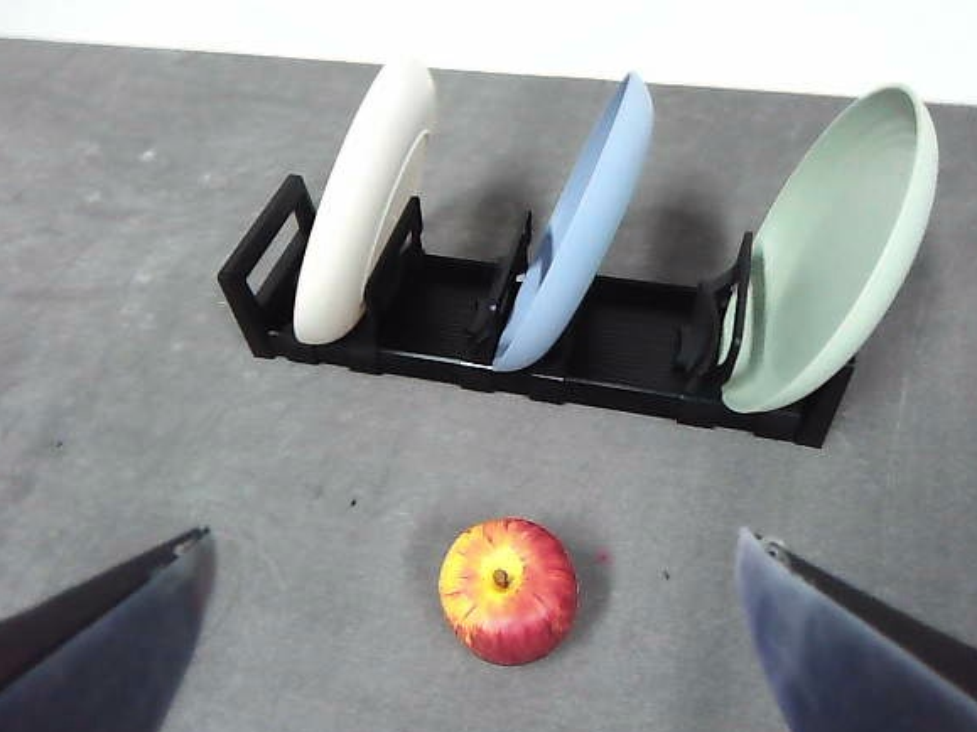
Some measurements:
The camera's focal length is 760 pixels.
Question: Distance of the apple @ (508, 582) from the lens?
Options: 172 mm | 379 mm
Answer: 379 mm

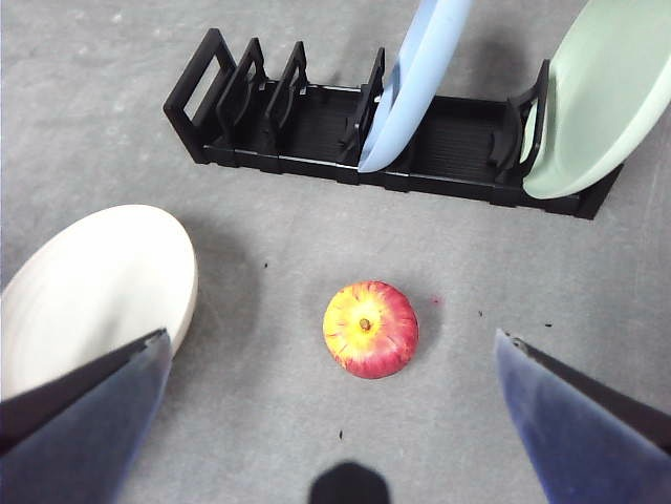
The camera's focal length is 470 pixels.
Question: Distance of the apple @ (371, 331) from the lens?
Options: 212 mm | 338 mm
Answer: 338 mm

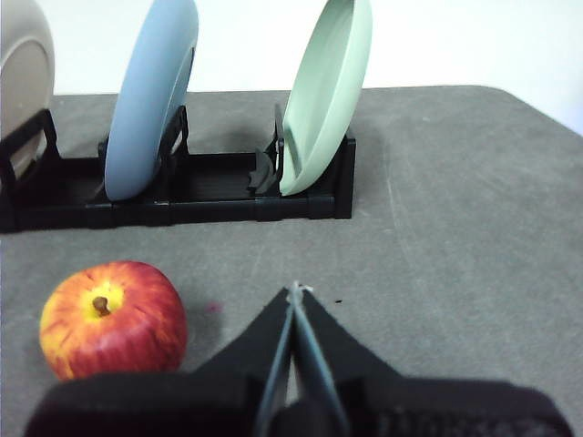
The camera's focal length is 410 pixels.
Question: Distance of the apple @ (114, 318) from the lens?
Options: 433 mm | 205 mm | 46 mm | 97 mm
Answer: 205 mm

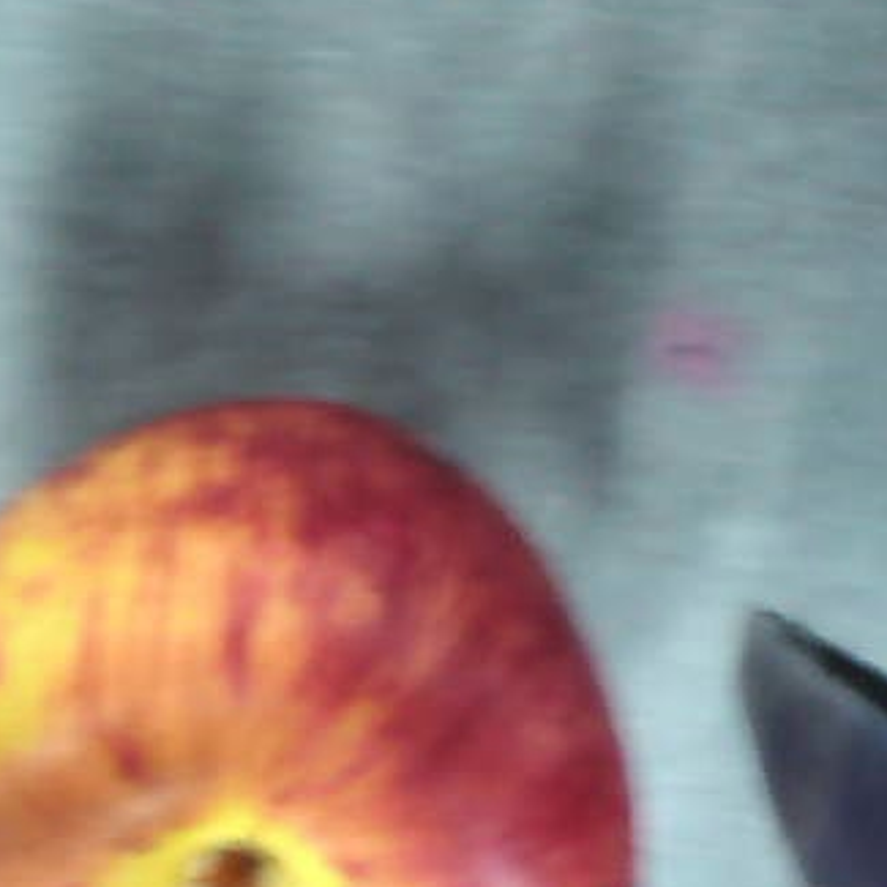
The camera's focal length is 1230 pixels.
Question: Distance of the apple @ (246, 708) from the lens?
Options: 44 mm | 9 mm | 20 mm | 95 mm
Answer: 95 mm

